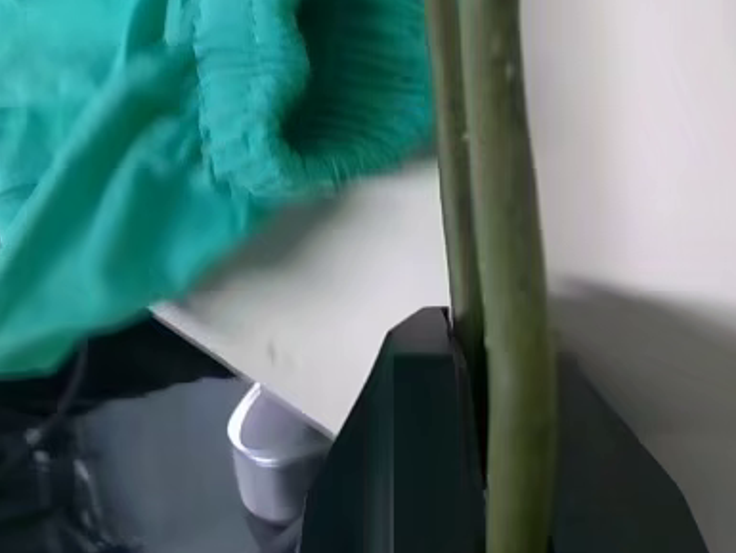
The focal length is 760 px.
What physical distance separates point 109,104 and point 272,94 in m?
0.039

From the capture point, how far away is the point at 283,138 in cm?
9.4

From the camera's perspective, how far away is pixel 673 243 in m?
0.081

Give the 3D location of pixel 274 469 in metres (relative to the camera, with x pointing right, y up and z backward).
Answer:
(-0.051, -0.106, -0.415)

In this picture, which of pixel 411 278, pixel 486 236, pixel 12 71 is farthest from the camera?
pixel 12 71

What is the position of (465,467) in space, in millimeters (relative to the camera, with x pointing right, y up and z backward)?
(8, -16, -64)

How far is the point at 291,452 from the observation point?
1.356 feet

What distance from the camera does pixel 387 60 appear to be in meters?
0.098

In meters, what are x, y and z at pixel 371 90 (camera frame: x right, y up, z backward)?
(0.001, 0.024, -0.099)

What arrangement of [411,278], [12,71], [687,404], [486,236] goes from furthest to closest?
[12,71] → [411,278] → [687,404] → [486,236]

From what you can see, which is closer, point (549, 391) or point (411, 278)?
point (549, 391)

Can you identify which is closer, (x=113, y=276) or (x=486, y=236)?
(x=486, y=236)

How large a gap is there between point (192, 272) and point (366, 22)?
52 millimetres

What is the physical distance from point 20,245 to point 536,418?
4.09 inches

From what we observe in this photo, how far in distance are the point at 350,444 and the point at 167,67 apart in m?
0.073

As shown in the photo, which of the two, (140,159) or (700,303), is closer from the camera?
(700,303)

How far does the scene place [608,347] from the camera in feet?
0.289

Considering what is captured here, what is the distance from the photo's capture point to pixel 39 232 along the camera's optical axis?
0.131 meters

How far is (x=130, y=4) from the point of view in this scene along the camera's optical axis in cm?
12.7

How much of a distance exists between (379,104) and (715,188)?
0.043m

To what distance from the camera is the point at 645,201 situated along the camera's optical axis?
8.2cm

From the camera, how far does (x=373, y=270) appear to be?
0.119 meters
